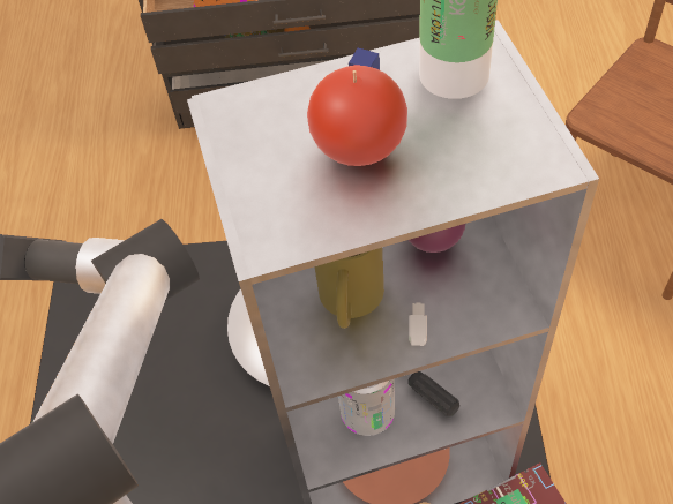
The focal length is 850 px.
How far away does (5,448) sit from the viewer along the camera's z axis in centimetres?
61.8

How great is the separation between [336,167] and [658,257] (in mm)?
2001

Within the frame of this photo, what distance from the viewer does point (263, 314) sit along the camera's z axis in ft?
2.839

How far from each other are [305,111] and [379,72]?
0.095m

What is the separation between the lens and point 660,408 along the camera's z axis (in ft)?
7.158

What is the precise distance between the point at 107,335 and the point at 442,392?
42.3 cm

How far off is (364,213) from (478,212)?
0.284 feet

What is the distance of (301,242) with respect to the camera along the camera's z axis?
638mm

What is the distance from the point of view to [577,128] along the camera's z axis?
7.037 feet

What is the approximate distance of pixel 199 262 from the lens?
1.468 meters

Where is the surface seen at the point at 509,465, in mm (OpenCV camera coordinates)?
(233, 288, 1143)

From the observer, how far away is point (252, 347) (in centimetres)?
135.0

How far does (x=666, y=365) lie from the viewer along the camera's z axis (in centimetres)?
225.2

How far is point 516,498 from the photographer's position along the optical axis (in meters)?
1.101

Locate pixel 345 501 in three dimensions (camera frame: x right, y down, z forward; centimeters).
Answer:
(1.3, 35.2, 119.9)

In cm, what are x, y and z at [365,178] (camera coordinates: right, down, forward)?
(2.3, -5.8, 67.0)
